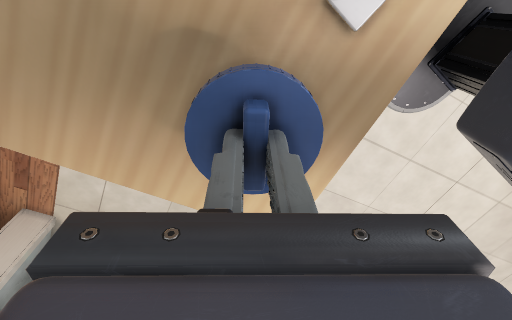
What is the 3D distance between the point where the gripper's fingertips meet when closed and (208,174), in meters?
0.039

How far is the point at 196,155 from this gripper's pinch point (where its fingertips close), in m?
0.038

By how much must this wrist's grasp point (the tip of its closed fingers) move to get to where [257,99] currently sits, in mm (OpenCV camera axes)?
(2, -25, -11)

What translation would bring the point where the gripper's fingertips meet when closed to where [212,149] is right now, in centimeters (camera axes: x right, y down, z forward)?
(-2.6, 0.3, 0.5)

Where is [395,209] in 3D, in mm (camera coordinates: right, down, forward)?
(721, 256, 1382)

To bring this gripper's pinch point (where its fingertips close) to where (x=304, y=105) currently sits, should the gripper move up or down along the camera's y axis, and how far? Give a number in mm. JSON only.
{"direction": "up", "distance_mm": 22}

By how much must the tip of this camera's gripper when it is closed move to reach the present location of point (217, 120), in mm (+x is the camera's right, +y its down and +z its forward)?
(-22, -14, -5)

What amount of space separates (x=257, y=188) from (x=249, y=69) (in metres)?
0.069

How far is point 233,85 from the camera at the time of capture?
0.486 ft

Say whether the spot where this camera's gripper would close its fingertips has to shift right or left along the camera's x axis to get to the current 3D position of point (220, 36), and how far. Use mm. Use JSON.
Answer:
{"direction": "left", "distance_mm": 23}

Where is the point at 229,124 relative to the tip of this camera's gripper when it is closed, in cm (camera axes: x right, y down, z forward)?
(-1.5, -1.1, -0.4)

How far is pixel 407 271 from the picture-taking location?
0.064 meters

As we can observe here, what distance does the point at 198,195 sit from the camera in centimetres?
25.5

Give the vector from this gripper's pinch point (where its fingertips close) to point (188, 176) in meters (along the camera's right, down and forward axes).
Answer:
(-0.060, 0.025, 0.080)

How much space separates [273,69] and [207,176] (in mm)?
80

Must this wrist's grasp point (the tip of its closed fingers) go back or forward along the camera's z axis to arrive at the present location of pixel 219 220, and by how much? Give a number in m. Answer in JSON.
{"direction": "back", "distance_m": 0.089}

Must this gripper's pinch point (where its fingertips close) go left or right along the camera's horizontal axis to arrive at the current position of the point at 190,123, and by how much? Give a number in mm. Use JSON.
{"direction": "left", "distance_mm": 38}

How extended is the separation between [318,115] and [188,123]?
77 mm

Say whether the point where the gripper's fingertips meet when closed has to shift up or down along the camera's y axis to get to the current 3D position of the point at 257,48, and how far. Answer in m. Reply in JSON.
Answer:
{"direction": "up", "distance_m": 0.069}

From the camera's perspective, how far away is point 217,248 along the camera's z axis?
0.218 ft
